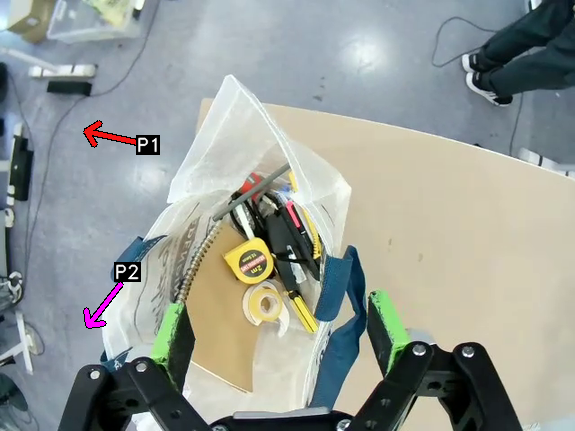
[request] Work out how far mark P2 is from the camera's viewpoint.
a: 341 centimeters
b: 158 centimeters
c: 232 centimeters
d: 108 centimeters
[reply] b: 158 centimeters
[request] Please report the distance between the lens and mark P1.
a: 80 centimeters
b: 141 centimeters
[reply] b: 141 centimeters
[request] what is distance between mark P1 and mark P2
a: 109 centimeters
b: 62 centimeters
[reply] a: 109 centimeters
